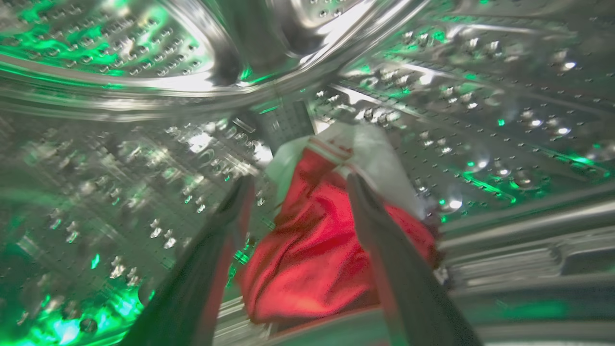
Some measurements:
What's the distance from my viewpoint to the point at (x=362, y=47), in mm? About 284 mm
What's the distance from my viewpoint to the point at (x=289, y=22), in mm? About 263 mm
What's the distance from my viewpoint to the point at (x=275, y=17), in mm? About 254 mm
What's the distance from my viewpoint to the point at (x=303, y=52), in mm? About 293 mm
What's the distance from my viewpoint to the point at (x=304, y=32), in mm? About 275 mm
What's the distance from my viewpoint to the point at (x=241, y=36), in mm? About 269 mm
